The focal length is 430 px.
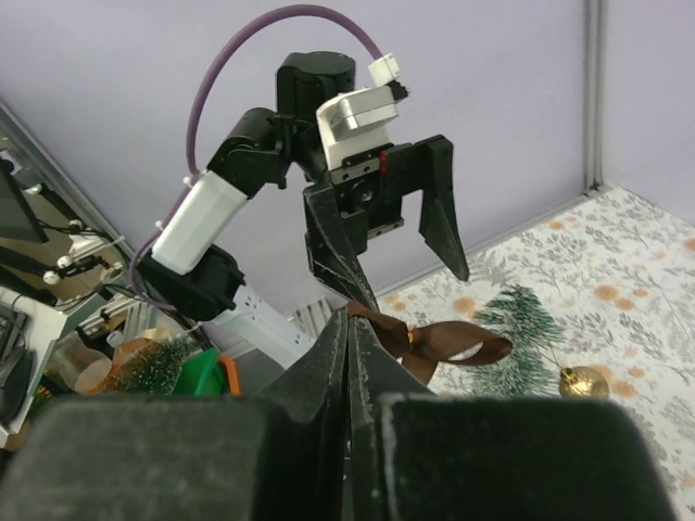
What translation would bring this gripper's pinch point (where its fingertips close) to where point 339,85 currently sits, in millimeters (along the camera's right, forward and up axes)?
(-9, 219, 176)

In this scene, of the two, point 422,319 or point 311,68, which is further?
point 422,319

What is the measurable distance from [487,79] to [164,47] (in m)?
0.593

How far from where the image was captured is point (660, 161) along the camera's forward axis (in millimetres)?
846

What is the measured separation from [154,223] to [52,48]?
314mm

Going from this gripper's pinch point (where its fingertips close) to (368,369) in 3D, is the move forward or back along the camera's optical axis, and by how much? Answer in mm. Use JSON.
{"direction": "back", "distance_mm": 58}

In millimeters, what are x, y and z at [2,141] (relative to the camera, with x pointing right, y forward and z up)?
(-540, 651, 191)

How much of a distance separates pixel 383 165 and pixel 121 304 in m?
1.211

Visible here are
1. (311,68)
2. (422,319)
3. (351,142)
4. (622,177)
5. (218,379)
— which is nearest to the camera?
(351,142)

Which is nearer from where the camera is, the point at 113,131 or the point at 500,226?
the point at 113,131

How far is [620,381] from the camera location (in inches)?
26.47

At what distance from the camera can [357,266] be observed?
1.132ft

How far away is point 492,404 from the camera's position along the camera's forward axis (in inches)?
1.34

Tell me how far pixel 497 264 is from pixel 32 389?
868 millimetres

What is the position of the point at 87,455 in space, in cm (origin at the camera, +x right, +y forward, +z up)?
(-2.0, 3.1, -1.4)

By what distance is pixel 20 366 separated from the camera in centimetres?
58.6

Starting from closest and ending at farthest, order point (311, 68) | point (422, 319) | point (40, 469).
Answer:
point (40, 469), point (311, 68), point (422, 319)

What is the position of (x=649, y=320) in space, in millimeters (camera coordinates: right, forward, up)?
(516, 729, -96)

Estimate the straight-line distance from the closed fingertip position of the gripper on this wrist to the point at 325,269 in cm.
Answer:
22.7

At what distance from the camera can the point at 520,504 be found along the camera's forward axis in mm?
29

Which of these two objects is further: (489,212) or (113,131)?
(489,212)

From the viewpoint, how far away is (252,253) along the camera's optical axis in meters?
0.920

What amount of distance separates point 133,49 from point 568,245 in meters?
0.898

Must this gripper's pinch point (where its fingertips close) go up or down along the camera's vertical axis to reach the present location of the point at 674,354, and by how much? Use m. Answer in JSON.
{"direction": "down", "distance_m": 0.124}

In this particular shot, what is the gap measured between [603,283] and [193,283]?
74.1 cm

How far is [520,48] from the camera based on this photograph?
82.5 centimetres

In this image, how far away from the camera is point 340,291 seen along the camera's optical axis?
14.74 inches
